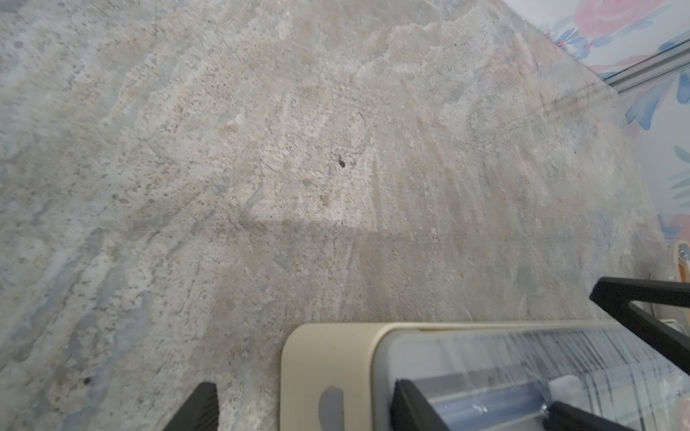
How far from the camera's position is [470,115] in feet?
0.975

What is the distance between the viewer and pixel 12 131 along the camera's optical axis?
97mm

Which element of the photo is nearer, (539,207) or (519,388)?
(519,388)

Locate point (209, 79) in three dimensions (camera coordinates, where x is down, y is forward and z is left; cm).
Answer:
(-6.0, 14.6, 6.4)

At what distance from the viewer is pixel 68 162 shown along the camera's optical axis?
0.346 feet

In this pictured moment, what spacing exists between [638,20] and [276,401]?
2.369 ft

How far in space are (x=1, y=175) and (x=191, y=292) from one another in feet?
0.233

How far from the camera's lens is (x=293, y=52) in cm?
18.2

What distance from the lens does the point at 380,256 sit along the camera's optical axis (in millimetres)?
192

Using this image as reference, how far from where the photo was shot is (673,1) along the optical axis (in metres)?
0.529

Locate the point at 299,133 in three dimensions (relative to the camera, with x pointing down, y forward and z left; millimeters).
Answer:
(-41, 174, 25)

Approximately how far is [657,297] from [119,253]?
0.795 ft

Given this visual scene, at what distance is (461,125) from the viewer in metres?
0.283

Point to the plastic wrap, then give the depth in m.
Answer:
[567, 358], 0.166 m

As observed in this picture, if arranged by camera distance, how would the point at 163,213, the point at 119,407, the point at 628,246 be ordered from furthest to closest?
the point at 628,246 > the point at 163,213 > the point at 119,407

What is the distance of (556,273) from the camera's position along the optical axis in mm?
333

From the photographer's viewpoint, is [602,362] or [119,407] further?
[602,362]

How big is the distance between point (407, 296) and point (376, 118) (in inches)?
4.12
